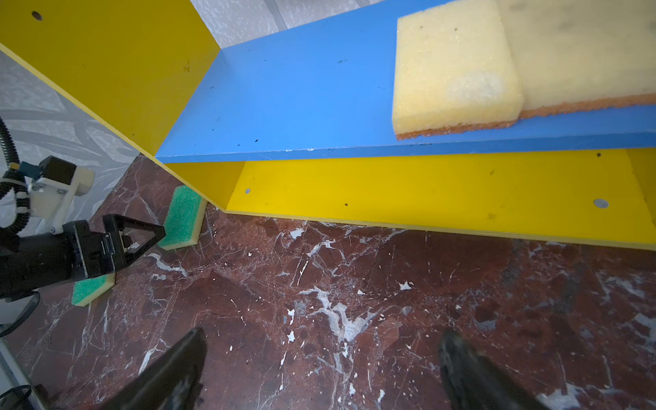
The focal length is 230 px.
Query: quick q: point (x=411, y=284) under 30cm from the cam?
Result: yes
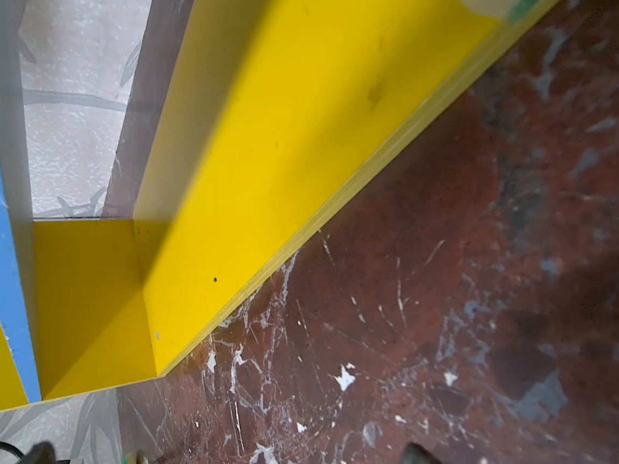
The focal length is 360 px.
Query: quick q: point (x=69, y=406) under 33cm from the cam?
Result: no
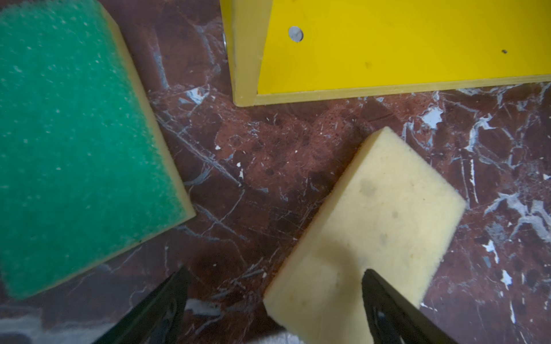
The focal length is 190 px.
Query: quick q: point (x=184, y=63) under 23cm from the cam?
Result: yes
